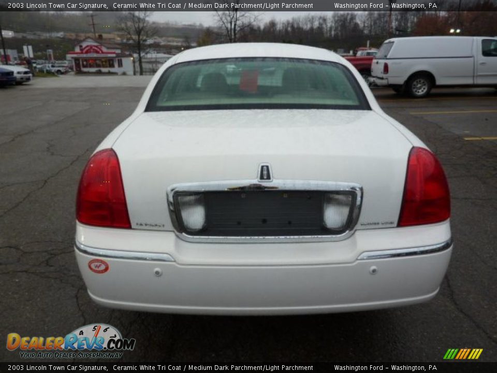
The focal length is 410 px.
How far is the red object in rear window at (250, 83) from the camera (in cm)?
283.4
